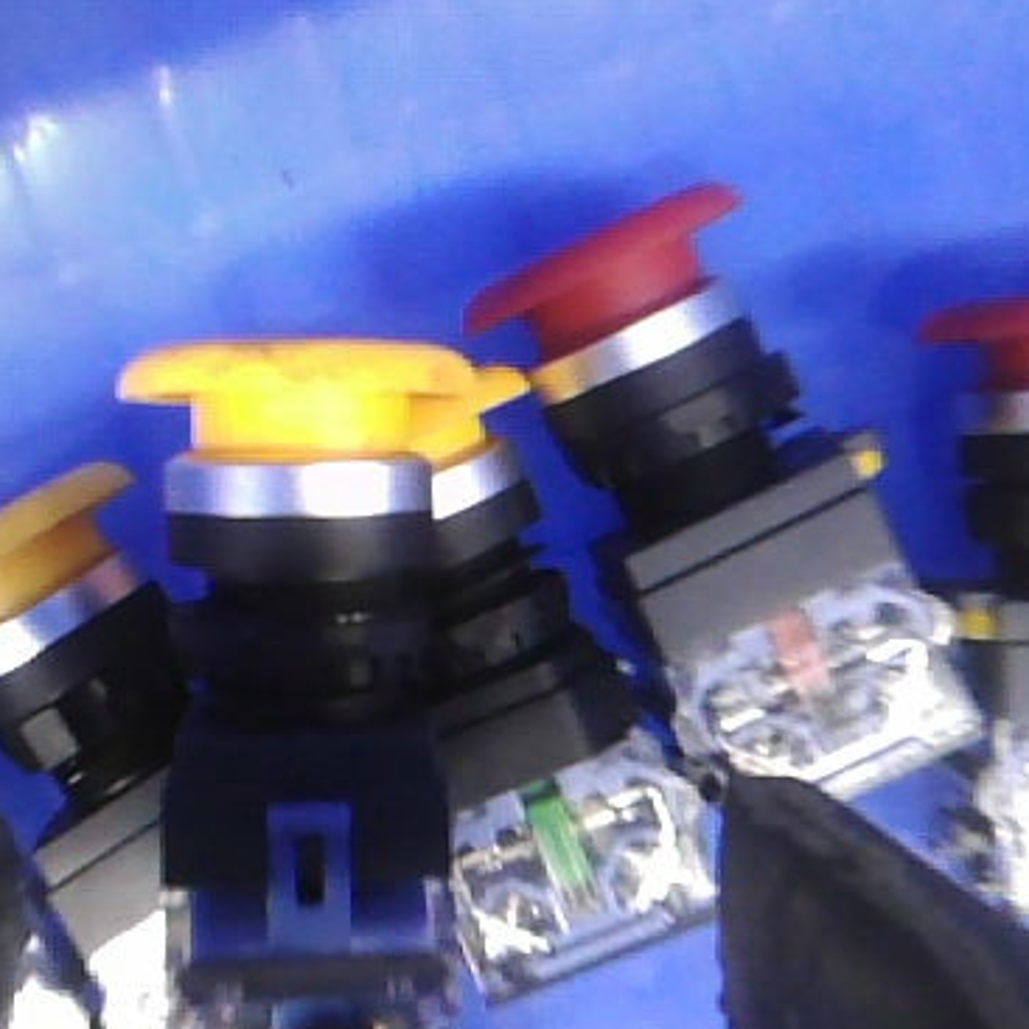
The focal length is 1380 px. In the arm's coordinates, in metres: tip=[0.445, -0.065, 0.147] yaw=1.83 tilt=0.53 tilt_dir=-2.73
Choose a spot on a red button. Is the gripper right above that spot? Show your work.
Red button: at (621, 273)
Spot straight below the gripper: (353, 947)
Offset right in the picture ~ 0.026 m
Offset up in the picture ~ 0.072 m
Picture right, in the arm's axes = (cos(yaw), sin(yaw)) = (cos(1.83), sin(1.83)) = (-0.256, 0.967)
Picture up, in the arm's axes = (-sin(yaw), cos(yaw)) = (-0.967, -0.256)
Move = offset right * picture right + offset up * picture up = 0.026 * (-0.256, 0.967) + 0.072 * (-0.967, -0.256) = (-0.076, 0.007) m
New position = tip + move = (0.445, -0.065) + (-0.076, 0.007) = (0.369, -0.058) m
Distance to move = sqrt((-0.076)**2 + 0.007**2) = 0.076 m
Lined up (within 0.02 m)? 0.076 >= 0.02, so no
